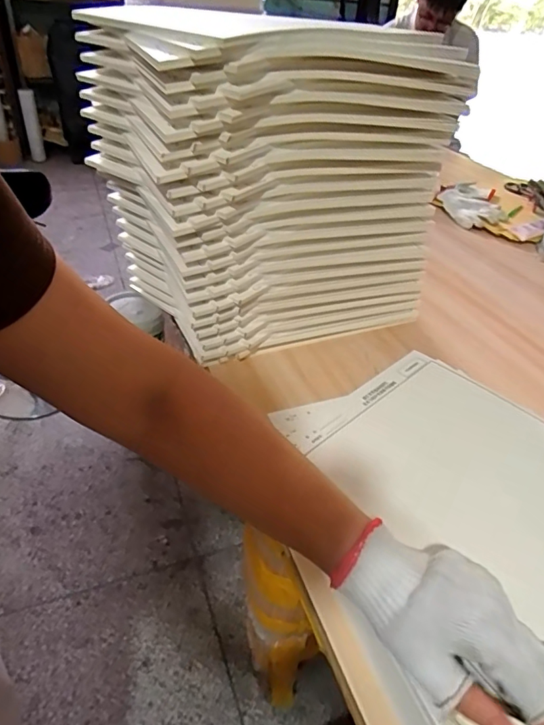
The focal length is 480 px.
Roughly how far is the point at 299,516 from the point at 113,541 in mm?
1171

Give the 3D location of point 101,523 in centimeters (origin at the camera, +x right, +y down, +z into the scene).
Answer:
(-49.3, 46.5, 139.0)

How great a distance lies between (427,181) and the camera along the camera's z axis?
0.665 meters

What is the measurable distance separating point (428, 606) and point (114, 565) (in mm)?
1188

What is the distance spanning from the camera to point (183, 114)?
0.459 metres

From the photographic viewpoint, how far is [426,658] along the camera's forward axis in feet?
0.976

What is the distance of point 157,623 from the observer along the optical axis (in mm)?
1194

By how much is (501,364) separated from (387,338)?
0.585 ft

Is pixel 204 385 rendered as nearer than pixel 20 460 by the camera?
Yes

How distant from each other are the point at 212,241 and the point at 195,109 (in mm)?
144

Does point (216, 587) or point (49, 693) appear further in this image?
point (216, 587)

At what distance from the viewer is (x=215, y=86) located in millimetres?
447

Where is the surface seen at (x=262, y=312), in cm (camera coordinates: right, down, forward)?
(-1.3, -6.9, 66.0)

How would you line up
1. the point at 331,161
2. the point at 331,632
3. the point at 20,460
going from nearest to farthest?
the point at 331,632 < the point at 331,161 < the point at 20,460

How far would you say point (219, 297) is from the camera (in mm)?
611

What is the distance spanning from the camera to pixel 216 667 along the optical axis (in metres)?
1.119

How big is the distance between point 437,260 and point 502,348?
31.6 centimetres

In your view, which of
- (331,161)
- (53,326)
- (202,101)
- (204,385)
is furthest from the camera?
(331,161)

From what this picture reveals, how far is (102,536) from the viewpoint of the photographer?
53.55 inches

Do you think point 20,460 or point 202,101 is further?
point 20,460

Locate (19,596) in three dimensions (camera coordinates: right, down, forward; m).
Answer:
(-0.633, 0.587, 1.207)

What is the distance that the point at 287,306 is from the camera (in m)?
0.684

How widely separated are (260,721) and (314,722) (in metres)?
0.116
